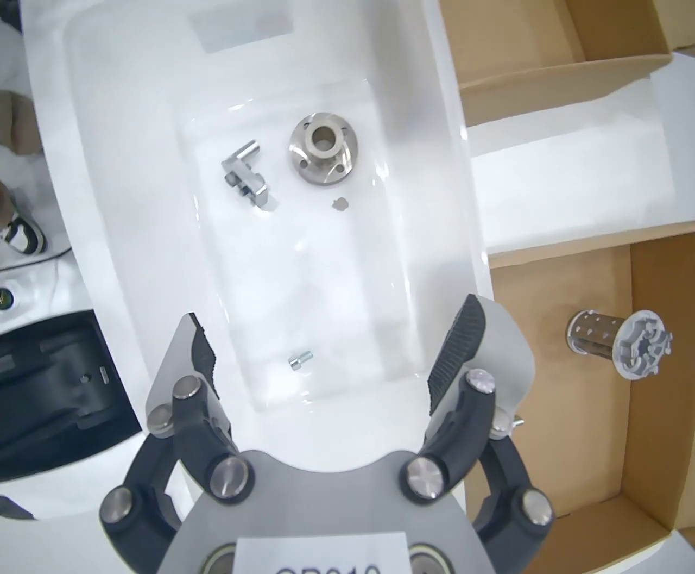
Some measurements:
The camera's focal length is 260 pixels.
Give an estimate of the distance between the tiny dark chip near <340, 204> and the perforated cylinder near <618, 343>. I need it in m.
That's roughly 0.252 metres.

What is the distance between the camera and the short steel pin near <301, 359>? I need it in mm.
It's 250 millimetres away.

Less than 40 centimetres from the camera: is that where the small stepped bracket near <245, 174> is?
yep

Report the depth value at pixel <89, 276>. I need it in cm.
I'd say 22.8 centimetres.

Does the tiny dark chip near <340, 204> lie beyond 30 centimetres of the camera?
nope

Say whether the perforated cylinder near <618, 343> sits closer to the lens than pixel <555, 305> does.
yep

